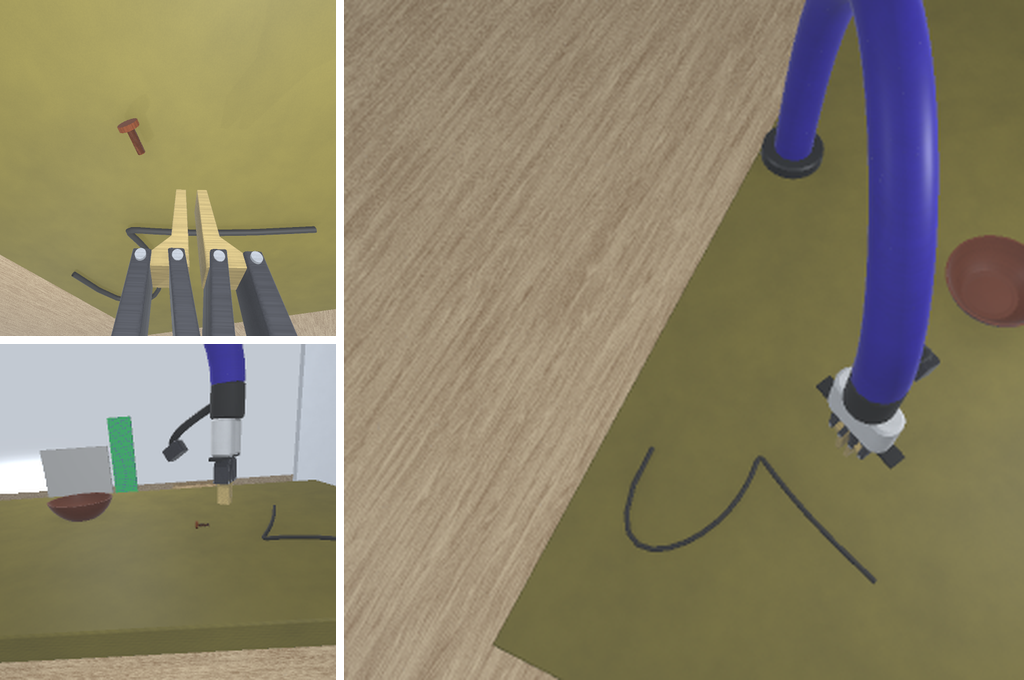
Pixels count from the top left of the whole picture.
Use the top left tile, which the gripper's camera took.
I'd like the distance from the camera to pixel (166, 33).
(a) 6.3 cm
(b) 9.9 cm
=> (b) 9.9 cm
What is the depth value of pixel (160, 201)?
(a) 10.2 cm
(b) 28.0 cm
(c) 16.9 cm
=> (c) 16.9 cm
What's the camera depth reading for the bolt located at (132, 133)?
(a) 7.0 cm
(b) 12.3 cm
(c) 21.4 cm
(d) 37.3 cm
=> (b) 12.3 cm
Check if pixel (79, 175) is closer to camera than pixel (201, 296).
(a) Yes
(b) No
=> (a) Yes
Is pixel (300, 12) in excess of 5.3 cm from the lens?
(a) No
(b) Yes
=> (b) Yes
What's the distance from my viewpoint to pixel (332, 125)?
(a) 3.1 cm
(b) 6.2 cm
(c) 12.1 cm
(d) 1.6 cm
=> (c) 12.1 cm
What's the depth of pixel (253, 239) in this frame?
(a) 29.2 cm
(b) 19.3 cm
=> (b) 19.3 cm
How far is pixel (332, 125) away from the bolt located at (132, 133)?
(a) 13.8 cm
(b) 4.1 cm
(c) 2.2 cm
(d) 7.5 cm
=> (a) 13.8 cm
